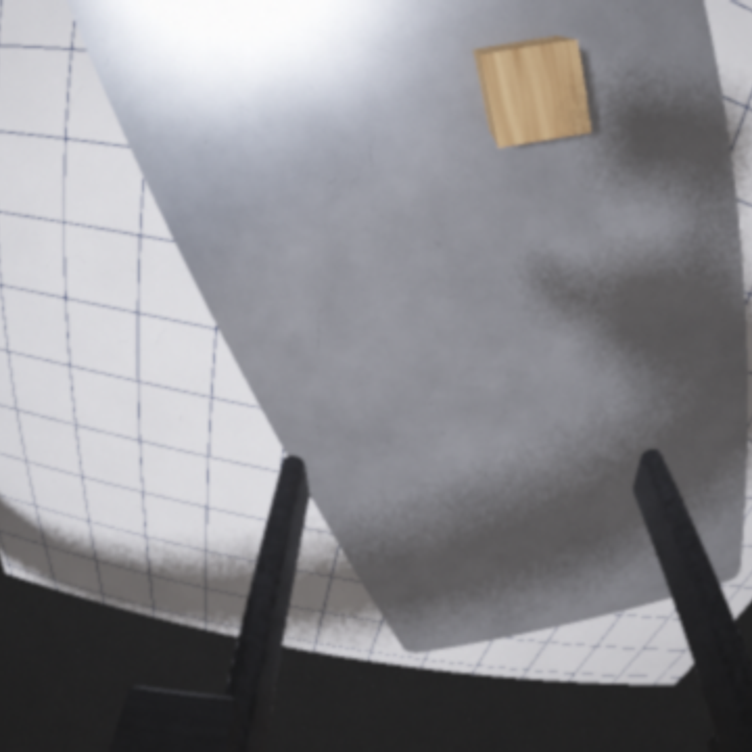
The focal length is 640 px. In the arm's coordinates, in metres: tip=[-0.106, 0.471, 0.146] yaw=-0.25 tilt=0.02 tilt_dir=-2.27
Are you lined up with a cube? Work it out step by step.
Cube: at (533, 90)
Going straight down, the gripper lands at: (442, 167)
Error right in the image: about 0.040 m
Error up in the image: about 0.047 m
Image right, in the arm's axes = (cos(yaw), sin(yaw)) = (cos(-0.25), sin(-0.25)) = (0.969, -0.247)
Image up, in the arm's axes = (-sin(yaw), cos(yaw)) = (0.247, 0.969)
Move = error right * image right + error up * image up = 0.040 * (0.969, -0.247) + 0.047 * (0.247, 0.969) = (0.050, 0.036) m
New position = tip + move = (-0.106, 0.471) + (0.050, 0.036) = (-0.056, 0.507) m
Distance to move = sqrt(0.050^2 + 0.036^2) = 0.062 m
Lined up (within 0.02 m)? 0.062 >= 0.02, so no
